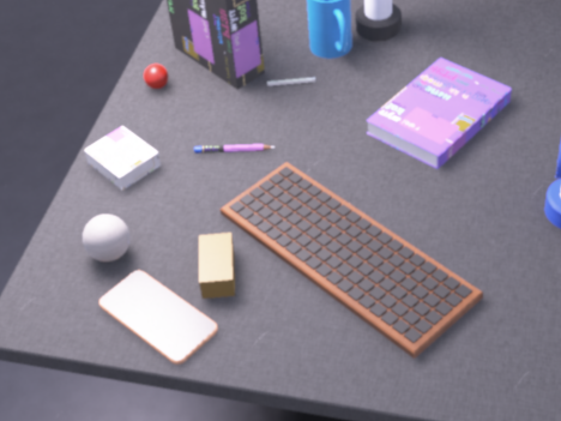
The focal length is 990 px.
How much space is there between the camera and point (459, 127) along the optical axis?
4.761 ft

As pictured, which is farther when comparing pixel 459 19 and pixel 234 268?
pixel 459 19

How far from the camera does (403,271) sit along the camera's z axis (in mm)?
1282

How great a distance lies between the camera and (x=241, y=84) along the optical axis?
159.2 cm

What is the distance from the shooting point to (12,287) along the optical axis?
133.2 cm

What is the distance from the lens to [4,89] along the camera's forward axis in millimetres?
2680

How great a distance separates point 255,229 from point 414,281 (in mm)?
230

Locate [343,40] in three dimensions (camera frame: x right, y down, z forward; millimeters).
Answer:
(99, -269, 1565)

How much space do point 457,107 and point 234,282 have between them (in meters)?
0.448

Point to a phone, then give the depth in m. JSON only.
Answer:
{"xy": [158, 317], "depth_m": 1.268}

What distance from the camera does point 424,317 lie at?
48.30 inches

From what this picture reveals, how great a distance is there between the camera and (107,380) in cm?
198.4

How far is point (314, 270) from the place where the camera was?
1296mm

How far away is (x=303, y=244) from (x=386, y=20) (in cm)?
49.2

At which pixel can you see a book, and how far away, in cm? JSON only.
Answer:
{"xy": [439, 112], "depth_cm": 147.9}

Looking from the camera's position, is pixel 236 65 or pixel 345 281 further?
pixel 236 65

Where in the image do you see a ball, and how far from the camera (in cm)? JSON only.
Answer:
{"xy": [106, 238], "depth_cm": 130.8}

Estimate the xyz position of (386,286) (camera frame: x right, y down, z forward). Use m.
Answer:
(0.135, 0.096, 1.266)

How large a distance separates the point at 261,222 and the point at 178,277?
5.48 inches

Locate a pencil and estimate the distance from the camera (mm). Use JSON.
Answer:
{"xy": [230, 149], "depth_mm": 1483}
